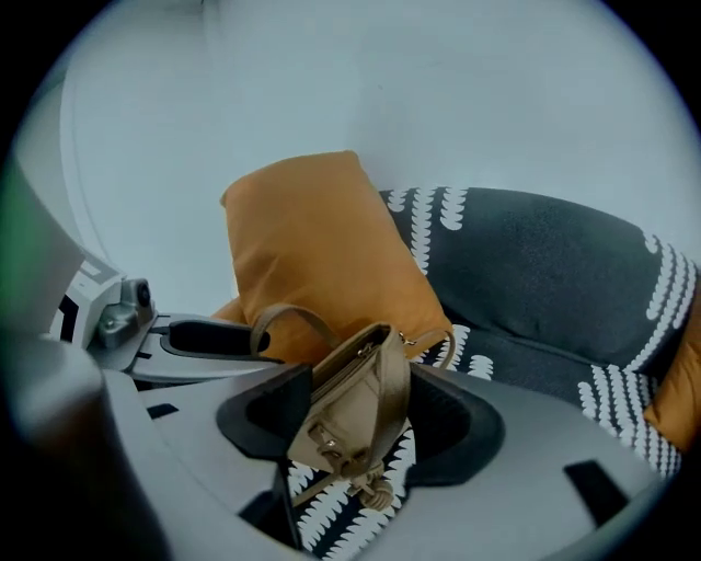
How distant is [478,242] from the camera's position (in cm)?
30.2

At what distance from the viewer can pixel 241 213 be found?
28.0cm

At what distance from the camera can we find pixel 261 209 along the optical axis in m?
0.273

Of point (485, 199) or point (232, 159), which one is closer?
point (485, 199)

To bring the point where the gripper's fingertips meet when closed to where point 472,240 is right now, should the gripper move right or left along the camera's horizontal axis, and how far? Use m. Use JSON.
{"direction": "right", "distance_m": 0.266}

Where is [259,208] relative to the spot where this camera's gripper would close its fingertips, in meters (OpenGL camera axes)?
(-0.167, 0.192, -0.166)

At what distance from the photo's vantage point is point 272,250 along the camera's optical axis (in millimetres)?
268

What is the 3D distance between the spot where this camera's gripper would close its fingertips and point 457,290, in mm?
368

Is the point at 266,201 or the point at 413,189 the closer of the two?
the point at 266,201

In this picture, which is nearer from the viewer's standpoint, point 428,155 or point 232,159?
point 428,155

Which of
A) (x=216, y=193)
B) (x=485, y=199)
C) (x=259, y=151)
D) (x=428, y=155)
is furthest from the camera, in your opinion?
(x=216, y=193)

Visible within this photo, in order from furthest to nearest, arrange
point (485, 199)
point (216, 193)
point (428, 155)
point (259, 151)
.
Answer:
1. point (216, 193)
2. point (259, 151)
3. point (428, 155)
4. point (485, 199)

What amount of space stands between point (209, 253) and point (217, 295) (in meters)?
0.275

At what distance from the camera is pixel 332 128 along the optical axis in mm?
419

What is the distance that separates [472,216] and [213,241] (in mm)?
1293

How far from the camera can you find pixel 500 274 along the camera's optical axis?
11.51 inches

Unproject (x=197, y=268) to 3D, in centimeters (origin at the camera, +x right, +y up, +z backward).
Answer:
(-99.5, 8.9, -84.6)

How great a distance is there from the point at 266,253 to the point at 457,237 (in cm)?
38.8

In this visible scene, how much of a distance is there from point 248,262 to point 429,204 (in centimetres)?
40.3

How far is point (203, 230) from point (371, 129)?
1.109 m

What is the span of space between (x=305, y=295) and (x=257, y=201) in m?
0.202

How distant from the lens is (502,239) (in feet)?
0.879

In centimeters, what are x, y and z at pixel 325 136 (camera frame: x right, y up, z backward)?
(-8.7, 48.7, -44.6)

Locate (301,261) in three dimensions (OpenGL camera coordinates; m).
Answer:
(-0.084, 0.036, -0.269)

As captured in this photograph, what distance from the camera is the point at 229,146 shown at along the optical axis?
2.343 feet

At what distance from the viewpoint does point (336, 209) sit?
28.6 centimetres
